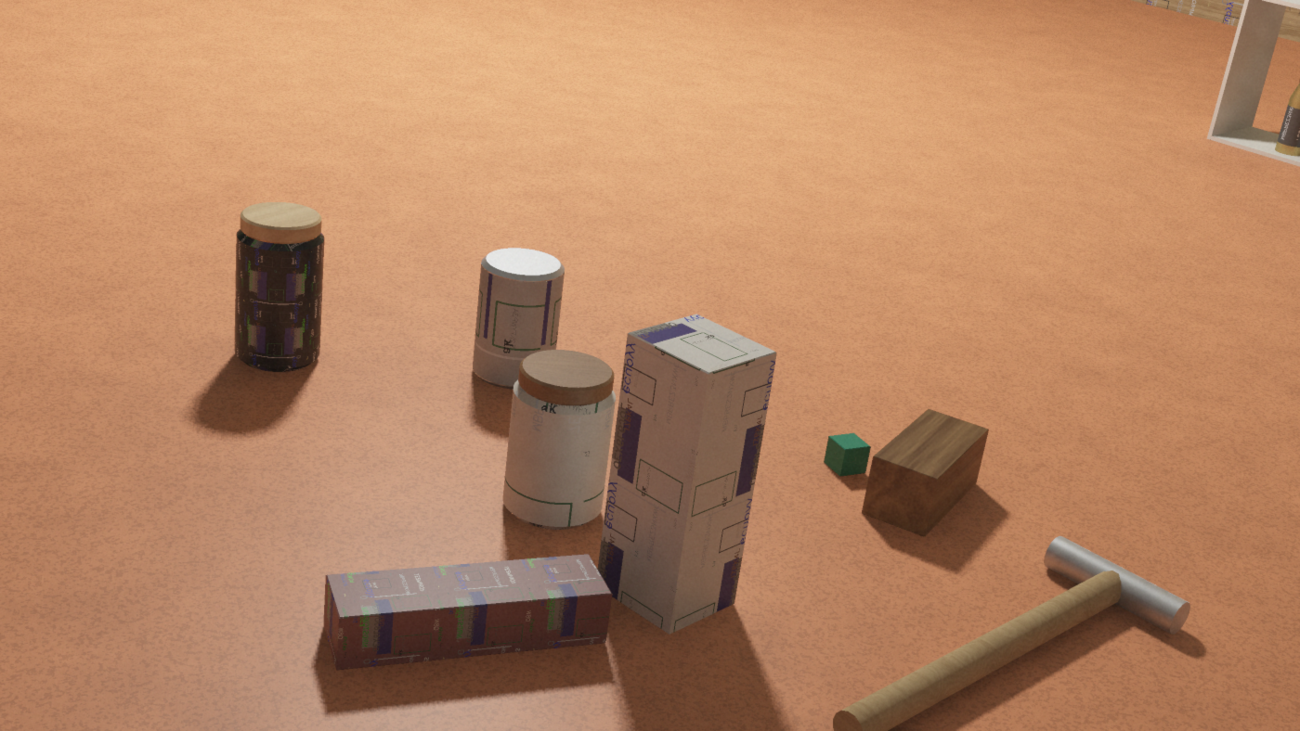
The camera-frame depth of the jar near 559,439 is 1.14 m.
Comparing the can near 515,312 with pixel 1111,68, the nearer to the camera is the can near 515,312.
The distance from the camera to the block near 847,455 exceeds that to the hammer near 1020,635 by 0.23 m.
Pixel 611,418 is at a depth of 1.17 m.
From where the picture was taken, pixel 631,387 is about 1.04 m away.
